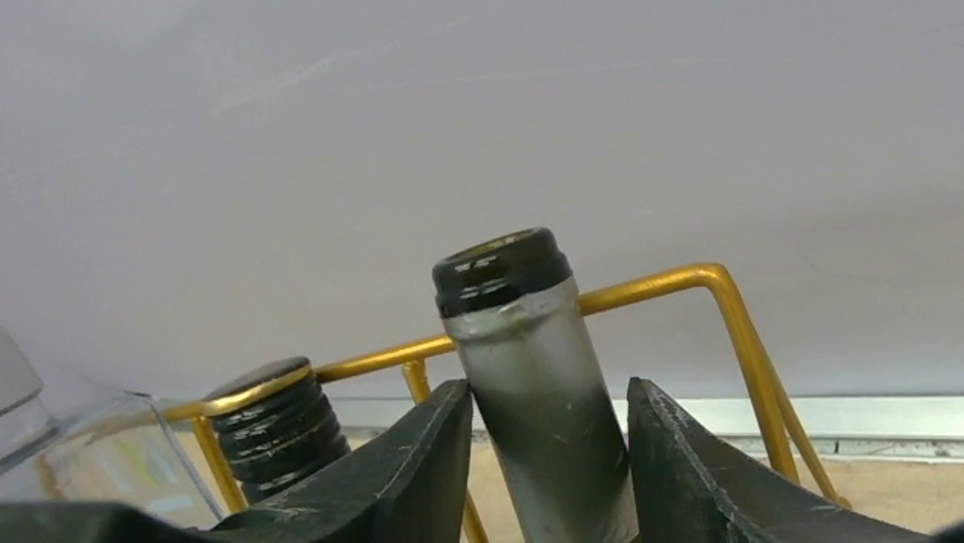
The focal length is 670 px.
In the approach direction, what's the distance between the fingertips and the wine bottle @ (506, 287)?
0.007 meters
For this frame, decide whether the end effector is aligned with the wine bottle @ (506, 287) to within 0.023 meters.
no
